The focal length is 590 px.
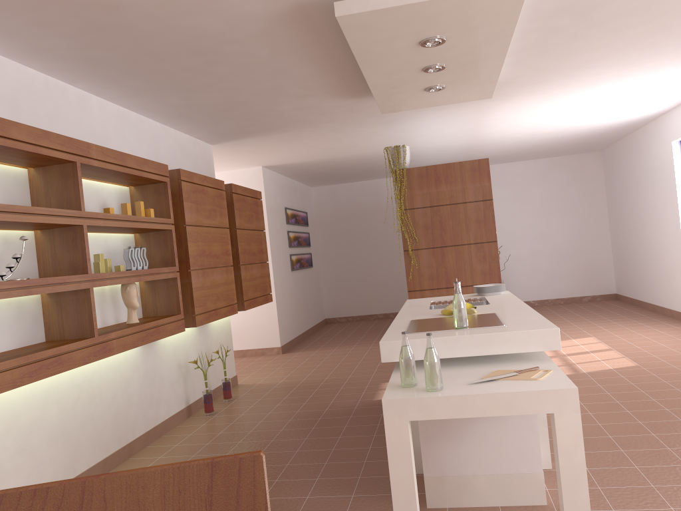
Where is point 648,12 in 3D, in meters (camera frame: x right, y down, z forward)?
(1.87, -1.48, 3.59)

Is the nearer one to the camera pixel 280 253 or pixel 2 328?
pixel 2 328

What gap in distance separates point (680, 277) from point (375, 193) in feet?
16.6

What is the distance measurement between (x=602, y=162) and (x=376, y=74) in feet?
24.2

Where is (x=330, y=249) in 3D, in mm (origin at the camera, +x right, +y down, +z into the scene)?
(-175, -115, 10709)

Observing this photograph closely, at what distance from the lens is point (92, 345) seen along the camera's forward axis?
316 cm

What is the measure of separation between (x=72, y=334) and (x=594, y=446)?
2.96 metres

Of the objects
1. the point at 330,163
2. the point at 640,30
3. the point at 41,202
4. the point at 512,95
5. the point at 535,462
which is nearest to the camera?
the point at 535,462

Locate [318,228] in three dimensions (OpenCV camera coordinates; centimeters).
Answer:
(-41, -49, 1075)

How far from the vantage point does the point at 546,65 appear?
4.49m

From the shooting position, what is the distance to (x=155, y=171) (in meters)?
4.04

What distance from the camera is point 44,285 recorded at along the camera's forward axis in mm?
2835

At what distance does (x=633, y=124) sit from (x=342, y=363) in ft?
15.8

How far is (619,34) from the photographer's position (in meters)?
3.95

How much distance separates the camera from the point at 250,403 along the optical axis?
5.23 m

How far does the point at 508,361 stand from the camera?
2.79m

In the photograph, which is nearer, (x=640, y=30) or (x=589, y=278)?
(x=640, y=30)

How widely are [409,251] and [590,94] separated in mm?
2276

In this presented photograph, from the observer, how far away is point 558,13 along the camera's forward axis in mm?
3448

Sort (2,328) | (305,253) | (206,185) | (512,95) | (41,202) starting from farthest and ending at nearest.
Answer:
(305,253), (512,95), (206,185), (41,202), (2,328)

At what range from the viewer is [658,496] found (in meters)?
2.65

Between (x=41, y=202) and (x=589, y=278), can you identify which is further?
(x=589, y=278)

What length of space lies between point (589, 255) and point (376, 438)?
735cm
